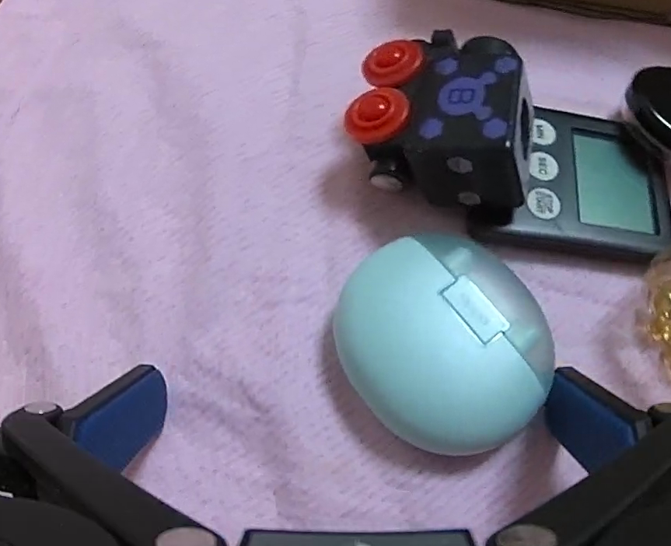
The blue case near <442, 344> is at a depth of 12.9 centimetres.
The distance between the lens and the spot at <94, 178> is 17.9 centimetres.
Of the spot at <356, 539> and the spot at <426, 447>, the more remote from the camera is the spot at <426, 447>.
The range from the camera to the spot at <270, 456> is 14.3 centimetres.
